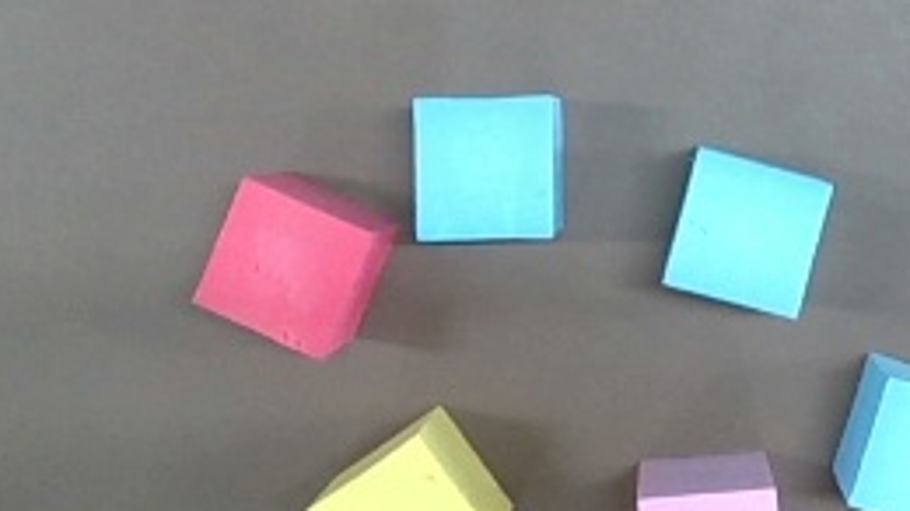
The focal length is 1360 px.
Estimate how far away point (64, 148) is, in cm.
63.6
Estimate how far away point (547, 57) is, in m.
0.629
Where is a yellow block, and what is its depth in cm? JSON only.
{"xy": [414, 509], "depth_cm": 58.3}
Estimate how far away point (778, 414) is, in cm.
64.0
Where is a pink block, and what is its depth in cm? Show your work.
Position in the image: (295, 264)
Edge pixels: (223, 231), (370, 296)
Size in pixels = √((370 - 223)² + (296 - 231)²) = 161 px
Real size ≈ 6.9 cm
Depth = focal length · real size / size in pixels = 1360 · 6.9 / 161 = 58.3 cm
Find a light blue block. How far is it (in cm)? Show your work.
Position in the image: (747, 232)
Edge pixels: (730, 303), (766, 164)
Size in pixels = √((766 - 730)² + (303 - 164)²) = 144 px
Real size ≈ 6.1 cm
Depth = focal length · real size / size in pixels = 1360 · 6.1 / 144 = 57.6 cm
